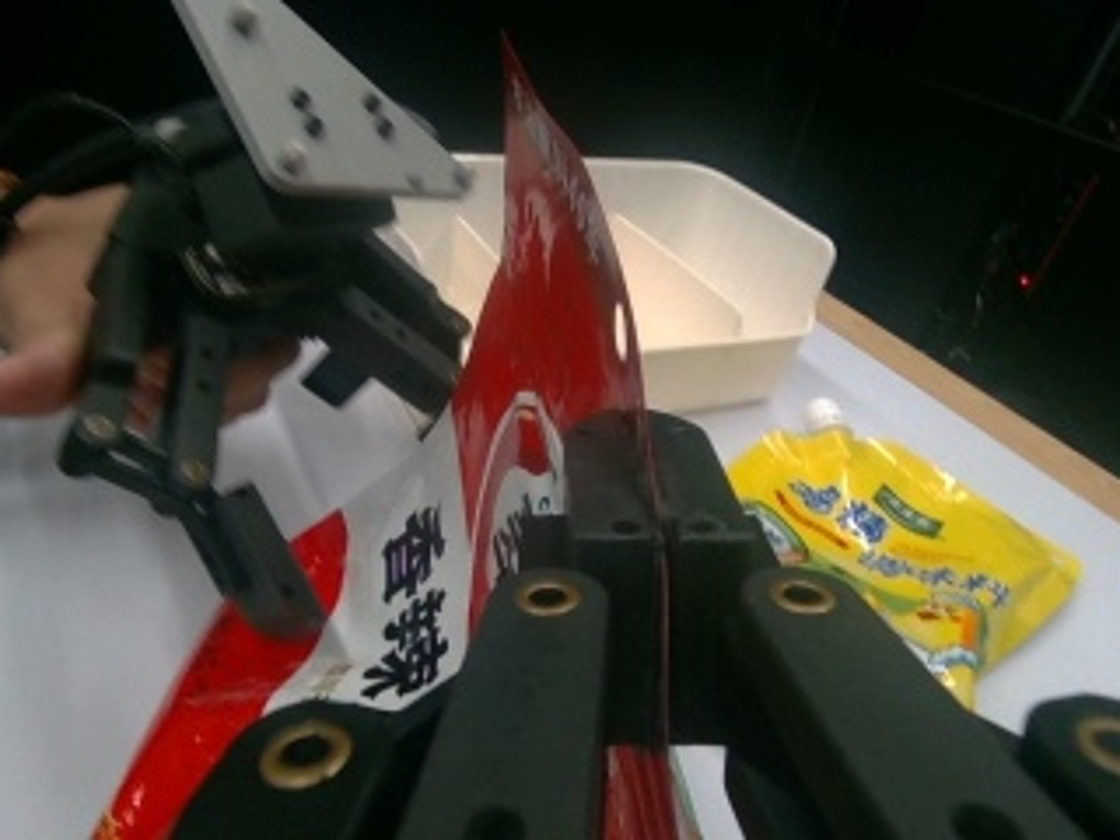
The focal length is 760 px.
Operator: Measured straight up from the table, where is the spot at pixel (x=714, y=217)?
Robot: The spot at pixel (x=714, y=217) is 2.7 inches above the table.
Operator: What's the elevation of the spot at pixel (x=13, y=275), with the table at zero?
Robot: The spot at pixel (x=13, y=275) is 4.0 inches above the table.
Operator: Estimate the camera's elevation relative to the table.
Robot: The camera is 8.5 inches above the table.
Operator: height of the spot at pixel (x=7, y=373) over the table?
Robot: Relative to the table, the height of the spot at pixel (x=7, y=373) is 3.7 inches.
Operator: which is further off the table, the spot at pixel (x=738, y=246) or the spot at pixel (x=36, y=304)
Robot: The one that's higher is the spot at pixel (x=36, y=304).
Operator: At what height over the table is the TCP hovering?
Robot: To bring its tips level with the table, the hand must descend 5.8 inches.
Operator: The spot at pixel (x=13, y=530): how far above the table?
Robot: Relative to the table, the height of the spot at pixel (x=13, y=530) is 0.0 inches.
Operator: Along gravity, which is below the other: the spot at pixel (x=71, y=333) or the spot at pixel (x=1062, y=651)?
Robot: Of the spot at pixel (x=71, y=333) and the spot at pixel (x=1062, y=651), the spot at pixel (x=1062, y=651) is lower.
